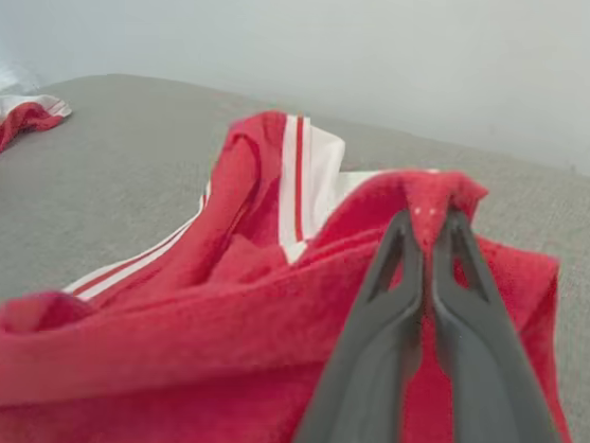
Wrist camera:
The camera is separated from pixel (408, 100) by 0.569 meters.
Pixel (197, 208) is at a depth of 0.346 meters.
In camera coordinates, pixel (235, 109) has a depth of 0.489 meters.
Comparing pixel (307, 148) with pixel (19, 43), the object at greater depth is pixel (19, 43).
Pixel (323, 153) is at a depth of 0.327 meters.
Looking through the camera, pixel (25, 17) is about 1.009 meters away.
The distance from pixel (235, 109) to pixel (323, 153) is 0.185 meters.
